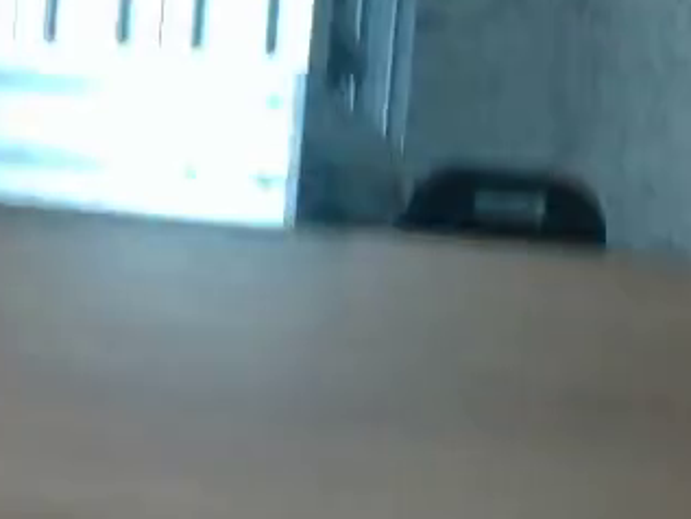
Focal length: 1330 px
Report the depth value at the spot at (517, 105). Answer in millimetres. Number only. 1304
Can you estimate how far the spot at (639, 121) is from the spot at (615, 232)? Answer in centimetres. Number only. 10.8
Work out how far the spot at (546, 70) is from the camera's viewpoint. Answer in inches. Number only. 51.2
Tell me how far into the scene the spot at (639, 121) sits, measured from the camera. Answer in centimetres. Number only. 129.3
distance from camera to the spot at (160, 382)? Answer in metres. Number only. 0.578
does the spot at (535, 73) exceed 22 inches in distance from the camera yes
